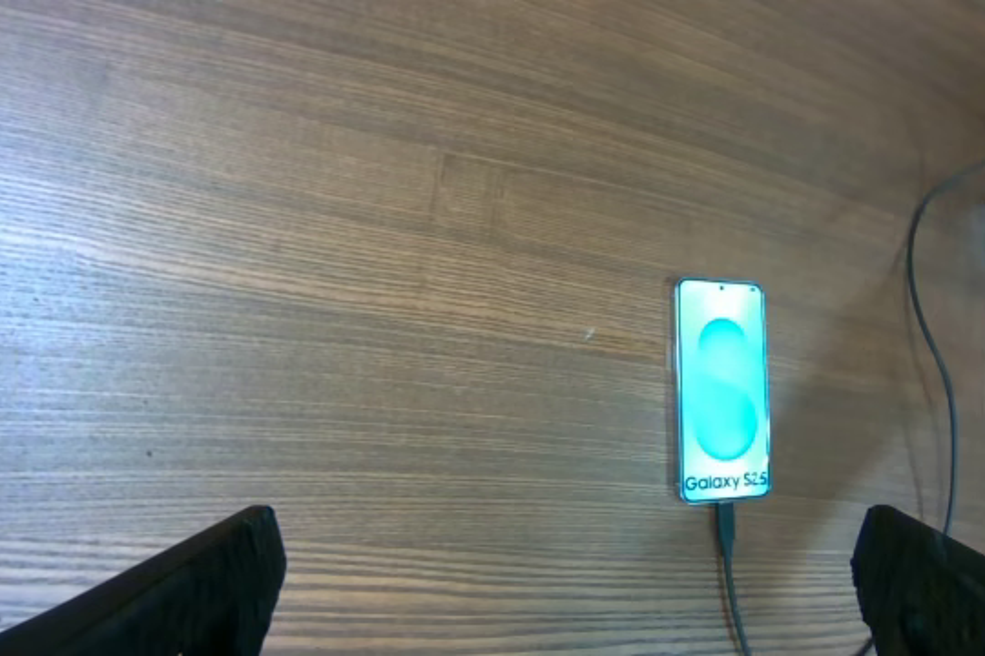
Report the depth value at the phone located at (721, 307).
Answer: 39.8 centimetres
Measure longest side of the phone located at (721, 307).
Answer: 14.4 centimetres
